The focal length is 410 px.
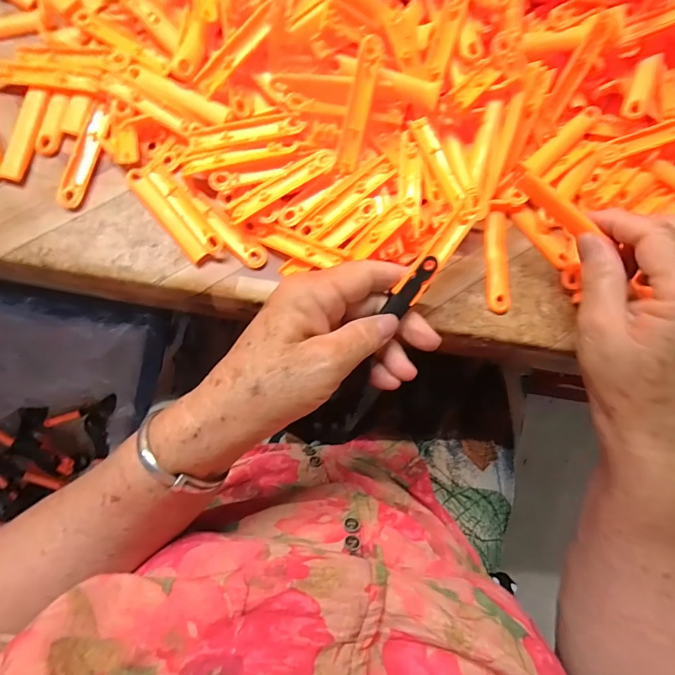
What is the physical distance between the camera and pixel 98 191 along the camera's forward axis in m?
0.270

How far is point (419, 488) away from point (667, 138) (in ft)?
1.126

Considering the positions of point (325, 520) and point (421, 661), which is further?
point (325, 520)

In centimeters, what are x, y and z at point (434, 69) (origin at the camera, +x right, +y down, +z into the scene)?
(6.4, -17.8, 27.3)

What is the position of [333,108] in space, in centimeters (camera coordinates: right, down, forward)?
(-0.3, -14.5, 25.9)

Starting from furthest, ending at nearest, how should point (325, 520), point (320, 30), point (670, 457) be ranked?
1. point (325, 520)
2. point (320, 30)
3. point (670, 457)

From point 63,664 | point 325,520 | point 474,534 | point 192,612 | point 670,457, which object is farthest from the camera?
point 474,534

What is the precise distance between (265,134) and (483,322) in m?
0.189

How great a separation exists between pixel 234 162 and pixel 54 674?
0.267 metres

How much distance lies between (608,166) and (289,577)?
1.104 ft

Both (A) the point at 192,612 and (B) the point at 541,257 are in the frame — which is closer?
(A) the point at 192,612

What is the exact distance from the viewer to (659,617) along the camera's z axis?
0.235m

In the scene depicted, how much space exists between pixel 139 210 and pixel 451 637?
0.303 metres

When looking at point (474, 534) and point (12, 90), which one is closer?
point (12, 90)

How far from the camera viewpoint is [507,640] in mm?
224

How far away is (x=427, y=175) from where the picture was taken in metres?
0.268

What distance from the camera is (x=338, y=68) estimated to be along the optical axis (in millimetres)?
262

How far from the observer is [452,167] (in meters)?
0.282

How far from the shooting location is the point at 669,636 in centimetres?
23.4

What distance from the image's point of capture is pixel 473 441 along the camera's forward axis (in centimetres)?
41.6

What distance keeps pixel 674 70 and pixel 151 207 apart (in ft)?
1.216

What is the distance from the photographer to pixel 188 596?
0.623ft

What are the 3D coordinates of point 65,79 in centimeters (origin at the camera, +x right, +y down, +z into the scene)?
(-17.8, -16.9, 26.9)
